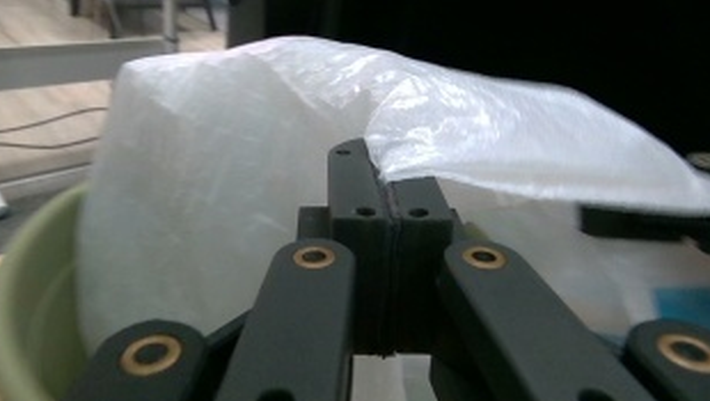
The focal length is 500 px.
the spot at (427,227) z-depth (m):
0.09
the spot at (298,374) distance from lens (m):
0.05
farther from camera (the spot at (456,35) vs the spot at (298,14)):
spot at (298,14)
the spot at (390,44) depth (m):
1.61
